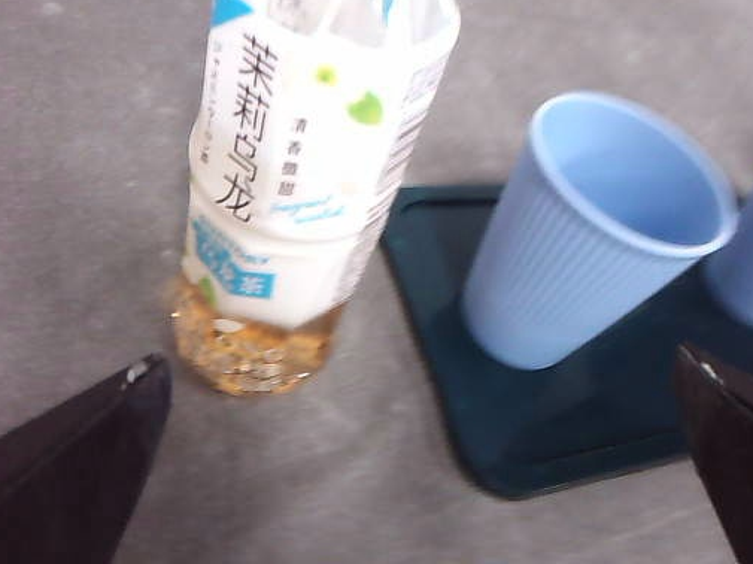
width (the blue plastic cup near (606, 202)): 3.0 inches
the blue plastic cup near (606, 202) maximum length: 4.7 inches
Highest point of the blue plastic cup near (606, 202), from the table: 4.3 inches
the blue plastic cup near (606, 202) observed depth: 12.0 inches
